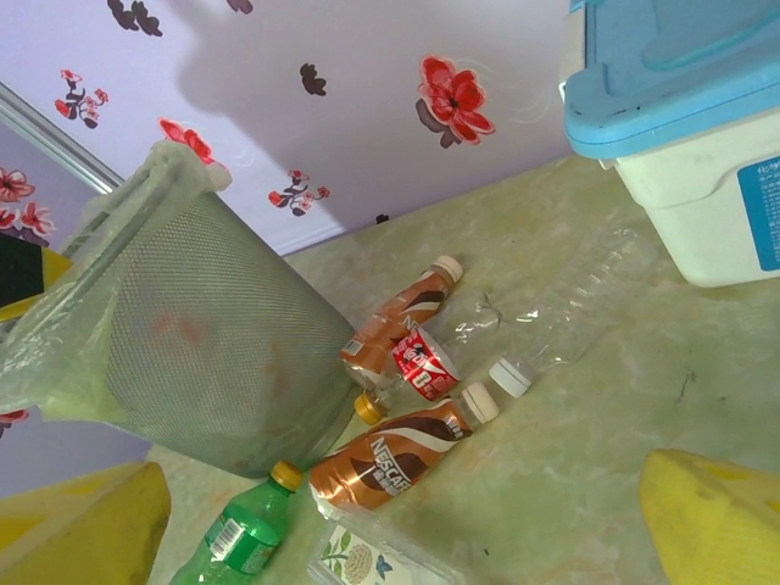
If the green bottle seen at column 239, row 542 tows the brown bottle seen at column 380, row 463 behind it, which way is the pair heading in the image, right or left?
left
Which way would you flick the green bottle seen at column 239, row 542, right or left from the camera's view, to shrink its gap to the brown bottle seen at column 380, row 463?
right
